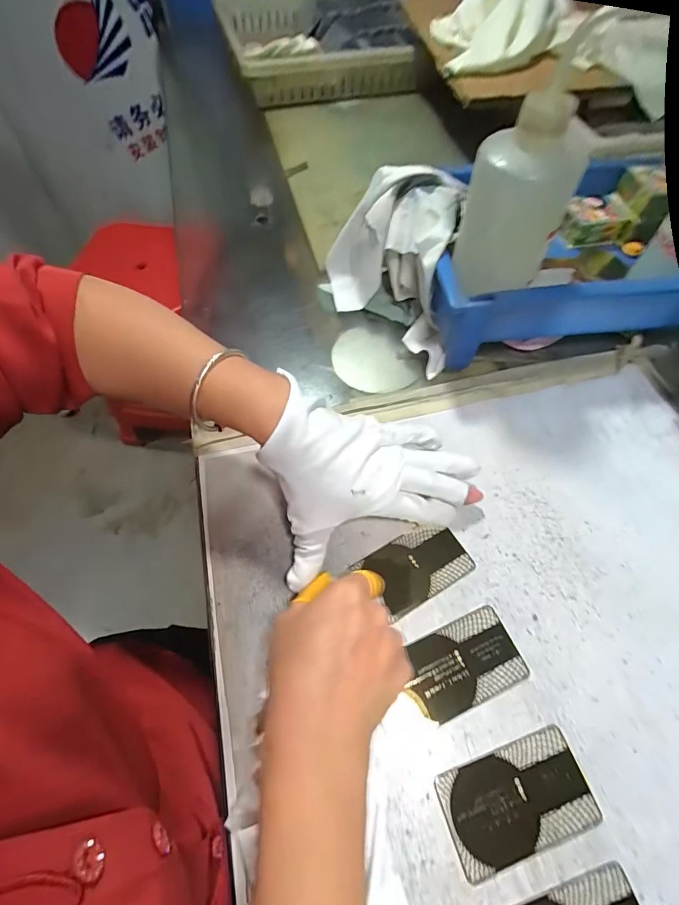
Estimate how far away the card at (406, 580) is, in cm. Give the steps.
Edges: (384, 601), (464, 549)
Actual span ≈ 7.2 cm
Apparent span = √((464 − 384)² + (601 − 549)²) = 95 px
Focal length ≈ 410 px
Depth = focal length × actual span / apparent span = 410 × 7.2 / 95 = 31.1 cm
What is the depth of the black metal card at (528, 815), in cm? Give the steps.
Edges: (450, 835), (582, 774)
Actual span ≈ 8.4 cm
Apparent span = √((582 − 450)² + (835 − 774)²) = 145 px
Depth = focal length × actual span / apparent span = 410 × 8.4 / 145 = 23.8 cm
